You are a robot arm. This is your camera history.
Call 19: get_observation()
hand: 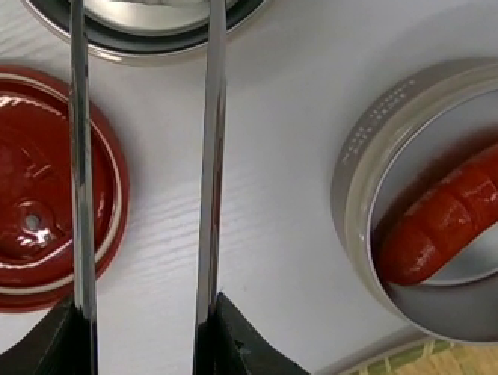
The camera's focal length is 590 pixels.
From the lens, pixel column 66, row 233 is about eleven inches away.
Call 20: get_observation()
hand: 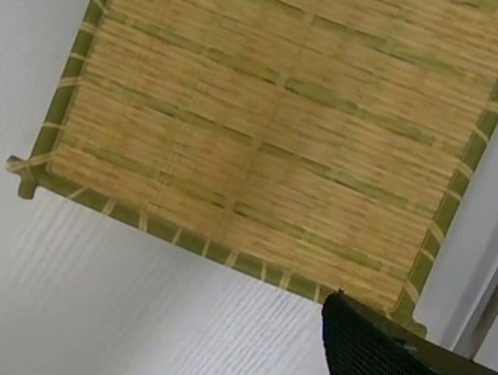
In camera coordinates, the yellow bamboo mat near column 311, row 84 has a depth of twelve inches.
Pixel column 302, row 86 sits twelve inches from the camera.
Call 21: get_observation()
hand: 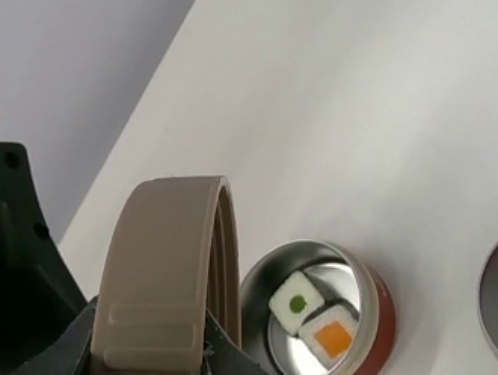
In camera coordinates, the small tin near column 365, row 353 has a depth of sixteen inches.
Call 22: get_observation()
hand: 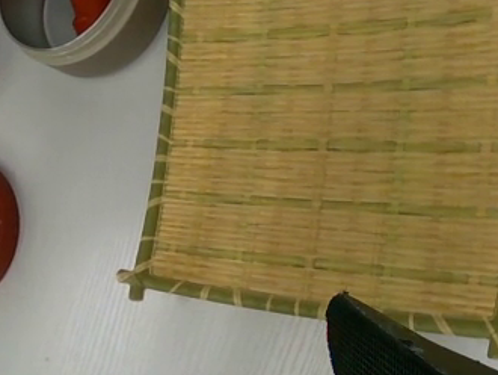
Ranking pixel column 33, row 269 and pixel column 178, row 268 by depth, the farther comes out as pixel column 33, row 269.
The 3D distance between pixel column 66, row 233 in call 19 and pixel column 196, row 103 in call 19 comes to three inches.
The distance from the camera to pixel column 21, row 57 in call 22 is eighteen inches.
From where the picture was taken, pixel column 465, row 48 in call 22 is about thirteen inches away.
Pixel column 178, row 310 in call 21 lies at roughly four inches from the camera.
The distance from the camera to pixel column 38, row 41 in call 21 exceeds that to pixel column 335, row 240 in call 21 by eight inches.
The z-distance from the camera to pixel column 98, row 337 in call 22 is fifteen inches.
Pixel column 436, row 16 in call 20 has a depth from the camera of twelve inches.
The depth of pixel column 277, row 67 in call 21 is twenty-five inches.
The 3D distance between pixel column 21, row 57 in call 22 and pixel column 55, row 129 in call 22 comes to three inches.
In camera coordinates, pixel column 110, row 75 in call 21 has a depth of thirty-one inches.
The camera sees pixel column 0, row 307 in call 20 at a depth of twelve inches.
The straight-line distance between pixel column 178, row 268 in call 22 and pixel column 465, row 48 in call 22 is eight inches.
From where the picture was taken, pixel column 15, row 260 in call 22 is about seventeen inches away.
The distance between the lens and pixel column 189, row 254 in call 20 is twelve inches.
